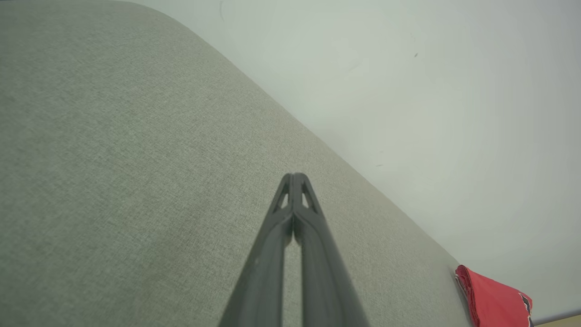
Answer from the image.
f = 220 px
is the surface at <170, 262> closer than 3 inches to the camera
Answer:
no
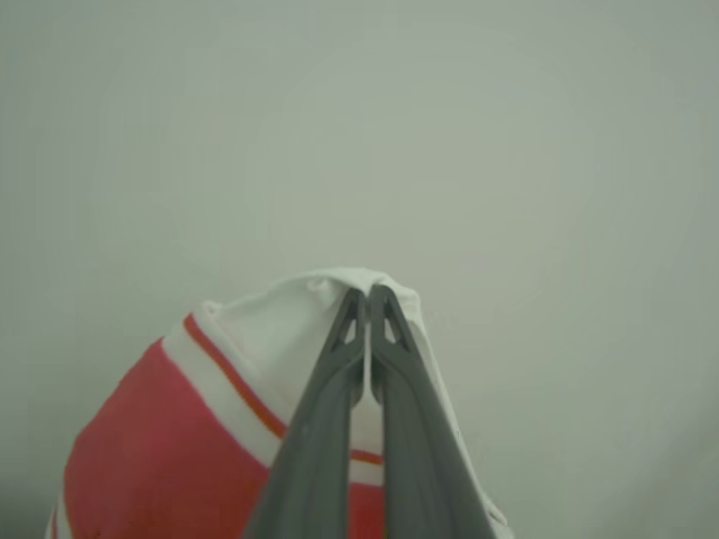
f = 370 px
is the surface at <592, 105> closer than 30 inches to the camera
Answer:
yes
